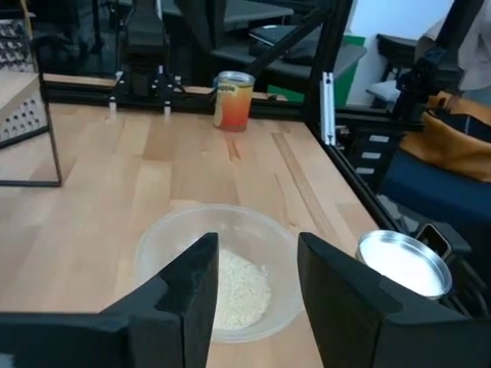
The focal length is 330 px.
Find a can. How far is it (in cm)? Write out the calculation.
Location: (235, 82)
Endpoints: (227, 130), (236, 71)
Size in pixels = sqrt((236 - 227)^2 + (130 - 71)^2) = 60 px
True size: about 10.8 cm
Depth = focal length * true size / size in pixels = 330 * 10.8 / 60 = 59.4 cm
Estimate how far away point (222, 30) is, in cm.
32.8
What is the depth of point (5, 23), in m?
0.436
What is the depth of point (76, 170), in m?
0.468
